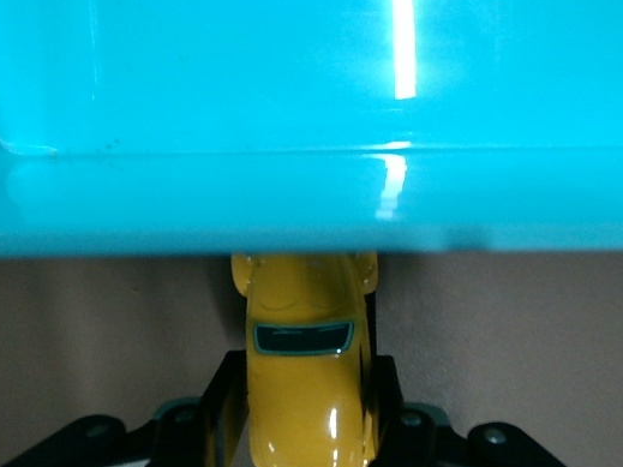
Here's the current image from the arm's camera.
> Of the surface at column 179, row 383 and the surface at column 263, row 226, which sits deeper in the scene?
surface at column 179, row 383
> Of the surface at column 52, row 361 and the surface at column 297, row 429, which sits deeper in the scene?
surface at column 52, row 361
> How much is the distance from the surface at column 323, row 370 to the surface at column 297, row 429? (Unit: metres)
0.019
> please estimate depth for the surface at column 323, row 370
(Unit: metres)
0.133
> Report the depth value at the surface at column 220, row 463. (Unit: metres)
0.128
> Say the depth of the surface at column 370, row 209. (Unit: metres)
0.147
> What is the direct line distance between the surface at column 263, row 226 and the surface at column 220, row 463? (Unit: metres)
0.067
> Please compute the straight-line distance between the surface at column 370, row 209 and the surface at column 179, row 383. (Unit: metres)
0.103
